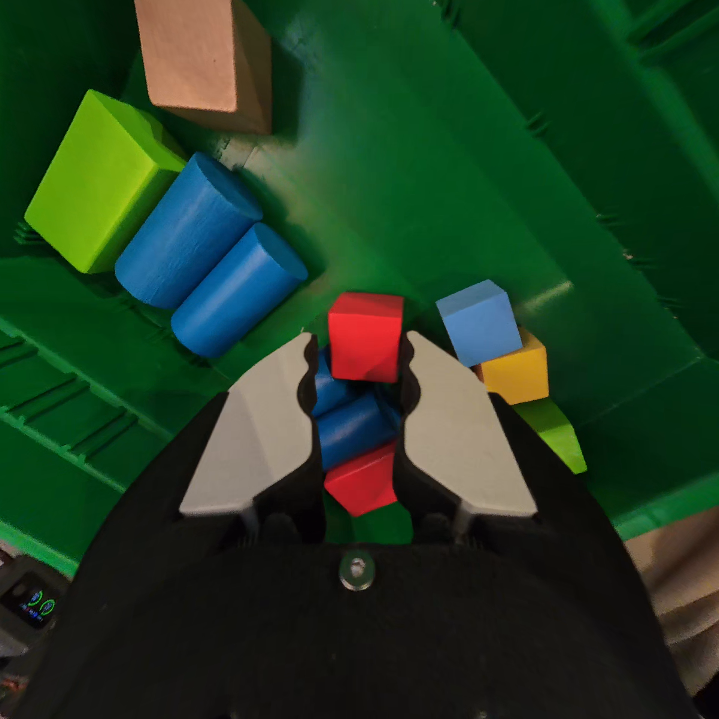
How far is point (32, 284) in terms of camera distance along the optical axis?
0.137m

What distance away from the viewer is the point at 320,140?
0.124m

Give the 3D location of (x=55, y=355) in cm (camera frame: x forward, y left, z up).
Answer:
(12.6, 12.7, 0.1)

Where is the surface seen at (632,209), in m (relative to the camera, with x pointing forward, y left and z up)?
(0.105, -0.095, 0.052)

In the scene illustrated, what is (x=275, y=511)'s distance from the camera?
0.066m

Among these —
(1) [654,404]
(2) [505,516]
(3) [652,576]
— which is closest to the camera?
(2) [505,516]

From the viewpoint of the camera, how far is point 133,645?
1.63 inches

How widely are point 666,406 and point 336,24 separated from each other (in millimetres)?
209

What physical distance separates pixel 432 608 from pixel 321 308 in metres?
0.131

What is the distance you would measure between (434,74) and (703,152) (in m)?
0.086

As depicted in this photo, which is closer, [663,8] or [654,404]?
[663,8]

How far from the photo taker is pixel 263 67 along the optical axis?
4.27 inches

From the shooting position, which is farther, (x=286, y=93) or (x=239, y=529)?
(x=286, y=93)

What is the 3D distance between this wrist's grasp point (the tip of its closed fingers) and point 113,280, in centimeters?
13.6

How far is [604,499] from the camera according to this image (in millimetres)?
133

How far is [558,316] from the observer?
0.463 feet

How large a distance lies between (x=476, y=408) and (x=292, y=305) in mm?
106

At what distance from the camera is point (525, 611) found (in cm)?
4.4

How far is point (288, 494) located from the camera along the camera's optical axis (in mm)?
68

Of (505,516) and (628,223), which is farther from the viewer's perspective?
(628,223)

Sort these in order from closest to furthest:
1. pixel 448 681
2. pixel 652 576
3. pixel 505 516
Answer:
pixel 448 681, pixel 505 516, pixel 652 576

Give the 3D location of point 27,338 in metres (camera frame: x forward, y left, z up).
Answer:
(0.124, 0.136, 0.009)

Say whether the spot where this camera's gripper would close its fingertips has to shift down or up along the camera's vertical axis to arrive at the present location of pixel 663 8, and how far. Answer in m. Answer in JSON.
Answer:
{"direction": "up", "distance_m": 0.057}

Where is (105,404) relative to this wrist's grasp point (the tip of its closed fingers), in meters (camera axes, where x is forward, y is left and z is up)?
(-0.013, 0.110, -0.029)

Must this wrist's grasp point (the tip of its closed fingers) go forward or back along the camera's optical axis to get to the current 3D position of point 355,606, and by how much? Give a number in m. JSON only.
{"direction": "back", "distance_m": 0.098}

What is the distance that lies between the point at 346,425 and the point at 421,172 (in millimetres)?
116

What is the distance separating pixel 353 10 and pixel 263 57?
0.036m
